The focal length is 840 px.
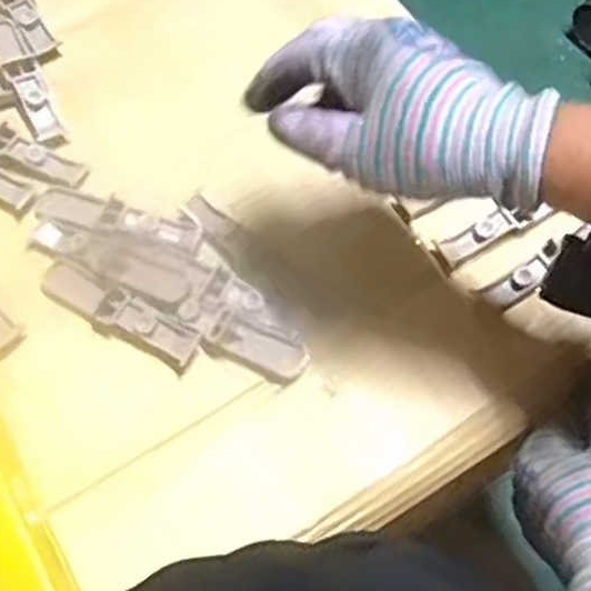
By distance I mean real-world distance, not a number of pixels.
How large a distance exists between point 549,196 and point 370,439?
175mm

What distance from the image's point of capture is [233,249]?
475 mm

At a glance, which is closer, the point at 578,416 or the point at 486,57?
the point at 578,416

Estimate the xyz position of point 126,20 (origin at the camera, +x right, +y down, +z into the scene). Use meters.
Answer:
(-0.116, -0.189, 0.572)

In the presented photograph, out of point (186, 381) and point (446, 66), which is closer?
point (446, 66)

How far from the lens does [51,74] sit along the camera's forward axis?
543 mm

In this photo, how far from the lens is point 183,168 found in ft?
1.663

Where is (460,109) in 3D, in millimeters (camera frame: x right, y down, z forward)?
(68, -77, 337)

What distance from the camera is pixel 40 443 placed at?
441mm

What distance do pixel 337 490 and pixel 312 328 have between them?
0.276 ft

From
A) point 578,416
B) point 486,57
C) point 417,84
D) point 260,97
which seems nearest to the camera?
point 417,84

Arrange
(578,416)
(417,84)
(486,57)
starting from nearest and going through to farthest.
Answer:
(417,84) < (578,416) < (486,57)

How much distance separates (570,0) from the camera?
932 millimetres

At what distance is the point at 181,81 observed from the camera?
55.0 centimetres

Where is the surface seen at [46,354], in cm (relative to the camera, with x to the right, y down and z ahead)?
(-13.1, 3.0, 46.3)

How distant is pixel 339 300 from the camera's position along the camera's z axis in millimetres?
457

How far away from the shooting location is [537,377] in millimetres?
443

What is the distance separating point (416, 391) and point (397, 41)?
189 mm

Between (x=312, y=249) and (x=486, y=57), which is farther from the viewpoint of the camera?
(x=486, y=57)

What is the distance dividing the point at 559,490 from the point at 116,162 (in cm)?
31.4

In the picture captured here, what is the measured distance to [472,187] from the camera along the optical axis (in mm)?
341

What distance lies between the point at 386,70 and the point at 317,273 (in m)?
0.149

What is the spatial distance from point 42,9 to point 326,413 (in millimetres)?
332
